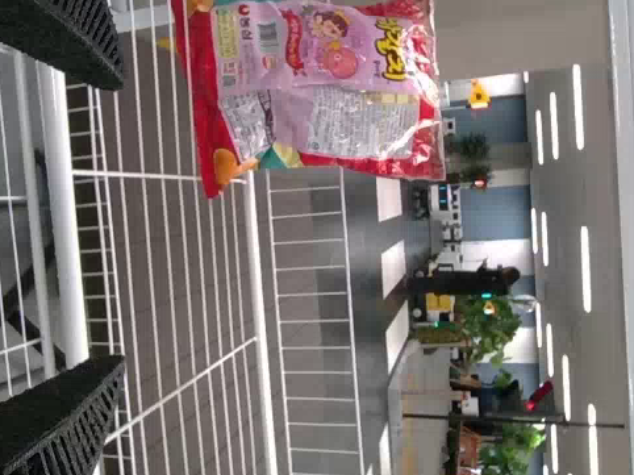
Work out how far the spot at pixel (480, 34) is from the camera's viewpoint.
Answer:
1507 millimeters
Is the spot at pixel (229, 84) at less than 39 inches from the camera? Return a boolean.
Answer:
True
